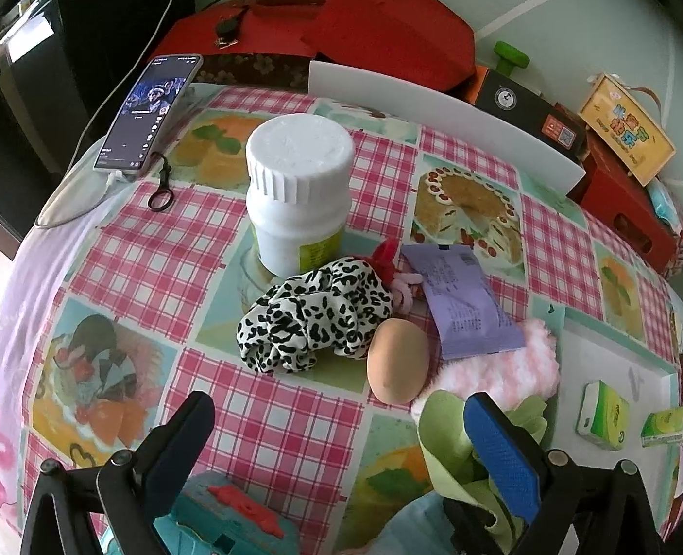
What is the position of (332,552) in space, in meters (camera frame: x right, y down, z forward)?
(-0.005, 0.166, 0.124)

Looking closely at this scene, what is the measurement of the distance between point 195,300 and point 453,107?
356 mm

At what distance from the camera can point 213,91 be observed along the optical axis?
303 mm

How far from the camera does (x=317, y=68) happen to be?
32.1 centimetres

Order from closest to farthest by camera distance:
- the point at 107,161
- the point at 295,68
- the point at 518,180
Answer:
1. the point at 107,161
2. the point at 518,180
3. the point at 295,68

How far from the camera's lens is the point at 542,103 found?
0.27 meters

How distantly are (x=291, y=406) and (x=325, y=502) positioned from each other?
64 mm

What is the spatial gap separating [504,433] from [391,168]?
0.24 meters

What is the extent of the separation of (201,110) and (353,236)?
245mm

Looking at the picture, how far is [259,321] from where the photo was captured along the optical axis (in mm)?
159

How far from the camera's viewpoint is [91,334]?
15.8cm

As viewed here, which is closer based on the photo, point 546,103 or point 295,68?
point 546,103

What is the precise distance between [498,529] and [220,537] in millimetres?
129

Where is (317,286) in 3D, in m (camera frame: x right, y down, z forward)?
(-0.013, 0.005, 0.166)

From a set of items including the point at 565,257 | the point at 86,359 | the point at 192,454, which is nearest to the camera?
the point at 192,454

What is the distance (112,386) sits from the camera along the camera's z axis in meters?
0.15

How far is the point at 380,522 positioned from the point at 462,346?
120 mm

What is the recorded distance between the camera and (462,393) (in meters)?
0.15

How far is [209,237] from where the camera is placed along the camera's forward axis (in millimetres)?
211

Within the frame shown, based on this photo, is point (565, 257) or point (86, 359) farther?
point (565, 257)

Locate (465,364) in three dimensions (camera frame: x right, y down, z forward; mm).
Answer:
(71, 48, 154)

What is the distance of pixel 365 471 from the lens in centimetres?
15.0

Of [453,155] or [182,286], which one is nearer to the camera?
[182,286]
